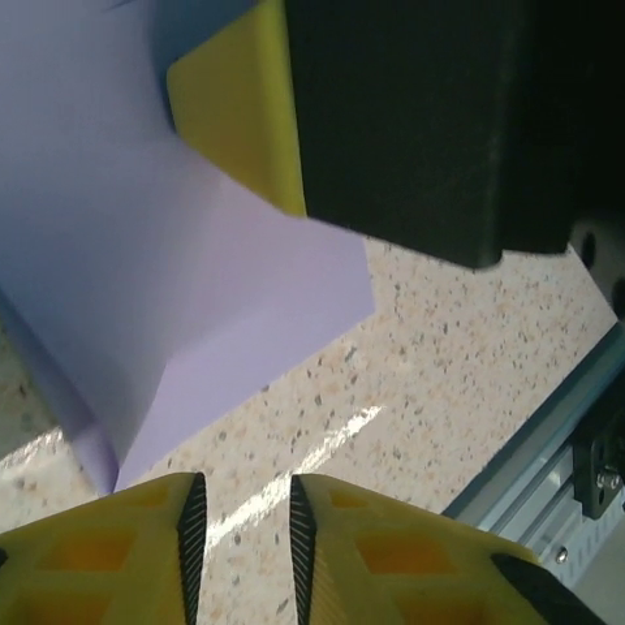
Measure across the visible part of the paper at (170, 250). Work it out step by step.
True size ≈ 9.5 cm
Edges: (57, 25), (245, 398)
Apparent size = √((245 - 57)² + (398 - 25)²) = 418 px
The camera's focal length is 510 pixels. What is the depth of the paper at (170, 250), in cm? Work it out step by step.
Depth = focal length · true size / apparent size = 510 · 9.5 / 418 = 11.6 cm
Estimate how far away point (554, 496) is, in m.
0.28
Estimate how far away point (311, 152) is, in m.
0.08
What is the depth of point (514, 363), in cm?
22.0
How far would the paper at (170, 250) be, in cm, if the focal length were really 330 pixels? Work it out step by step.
Depth = focal length · true size / apparent size = 330 · 9.5 / 418 = 7.5 cm
